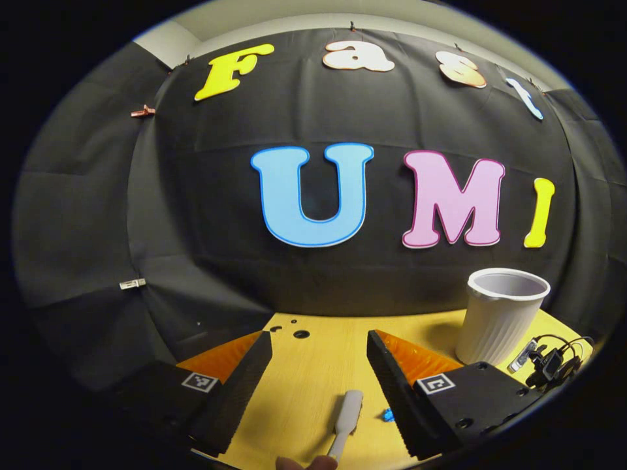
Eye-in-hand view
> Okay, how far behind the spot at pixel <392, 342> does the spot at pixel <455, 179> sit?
34 centimeters
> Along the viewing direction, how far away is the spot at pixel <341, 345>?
51 centimeters
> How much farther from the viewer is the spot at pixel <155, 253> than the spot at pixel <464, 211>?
8 centimeters
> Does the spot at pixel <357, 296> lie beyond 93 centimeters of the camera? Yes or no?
no
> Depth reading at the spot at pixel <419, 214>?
50 centimeters
